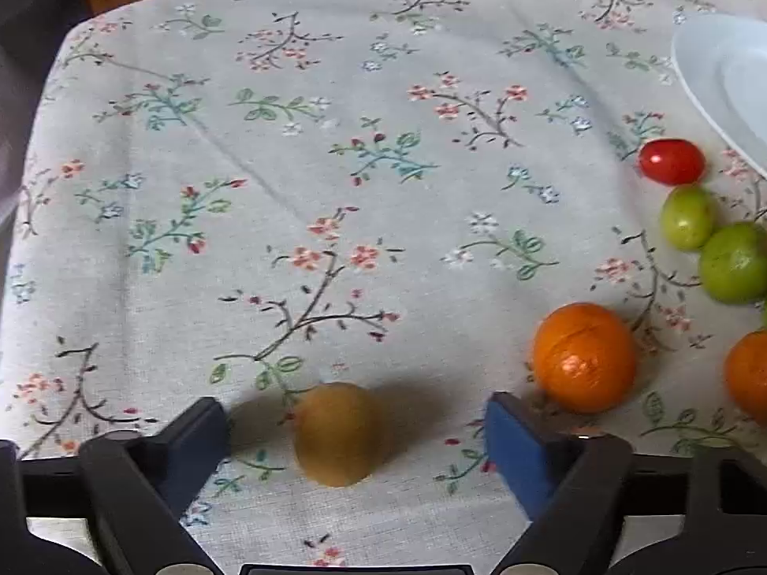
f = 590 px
If the photo were rotated 90 degrees clockwise, would the orange @ column 582, row 348 appear below or above the small brown fruit @ column 341, row 427? Answer: below
Is it false that the orange @ column 582, row 348 sits left of the photo's centre? Answer: yes
If objects in the photo were listed from top to bottom, which of the small brown fruit @ column 341, row 427 or the small red tomato @ column 670, row 160 would come later? Answer: the small brown fruit
